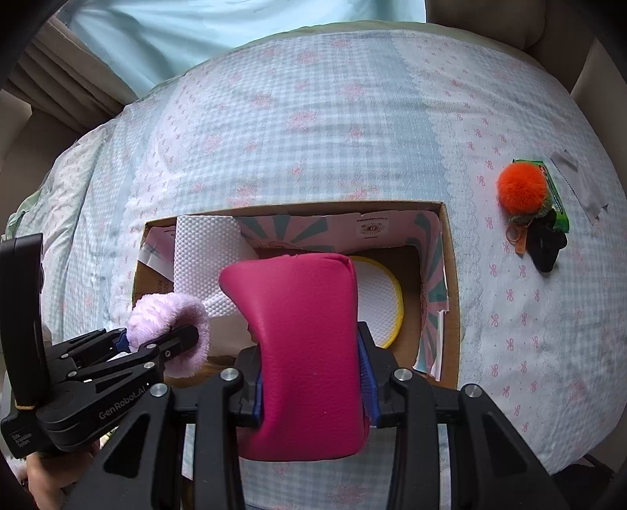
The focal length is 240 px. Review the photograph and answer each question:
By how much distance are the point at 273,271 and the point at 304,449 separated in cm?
7.7

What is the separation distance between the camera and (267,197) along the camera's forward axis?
318 millimetres

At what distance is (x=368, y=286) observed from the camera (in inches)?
9.49

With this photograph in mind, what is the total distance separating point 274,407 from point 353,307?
0.06m

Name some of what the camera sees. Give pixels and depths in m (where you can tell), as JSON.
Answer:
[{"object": "fluffy pink scrunchie", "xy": [173, 314], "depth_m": 0.156}, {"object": "black scrunchie", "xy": [549, 243]}, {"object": "magenta leather pouch", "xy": [306, 345], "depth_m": 0.091}, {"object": "green packet", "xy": [557, 196]}, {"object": "orange pom-pom", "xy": [521, 186]}, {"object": "white textured roll", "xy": [204, 255], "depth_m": 0.209}]

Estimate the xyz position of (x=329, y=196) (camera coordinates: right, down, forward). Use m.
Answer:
(0.020, -0.092, 0.299)

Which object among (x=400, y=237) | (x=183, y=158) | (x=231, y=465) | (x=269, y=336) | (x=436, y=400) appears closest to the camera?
(x=231, y=465)

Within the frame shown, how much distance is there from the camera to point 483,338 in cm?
22.2

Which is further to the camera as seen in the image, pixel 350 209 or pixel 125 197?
pixel 125 197

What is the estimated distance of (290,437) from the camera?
72 millimetres

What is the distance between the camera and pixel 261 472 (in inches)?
9.54

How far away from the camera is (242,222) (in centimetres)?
22.1

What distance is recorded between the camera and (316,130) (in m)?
0.32

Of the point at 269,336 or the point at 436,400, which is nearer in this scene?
the point at 436,400

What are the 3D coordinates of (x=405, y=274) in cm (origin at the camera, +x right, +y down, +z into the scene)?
(10.0, 0.7, 25.1)

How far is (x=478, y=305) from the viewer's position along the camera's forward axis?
233 mm

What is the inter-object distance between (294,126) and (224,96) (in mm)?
229

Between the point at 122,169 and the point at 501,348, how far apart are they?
2.810 feet
